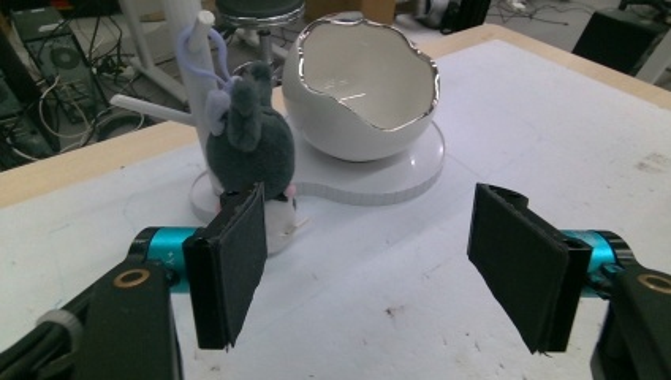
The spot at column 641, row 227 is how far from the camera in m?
0.298 m.

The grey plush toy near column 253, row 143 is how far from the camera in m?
0.192 m.

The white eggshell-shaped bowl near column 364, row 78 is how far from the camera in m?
0.339 m.

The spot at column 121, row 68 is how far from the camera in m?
1.569 m.

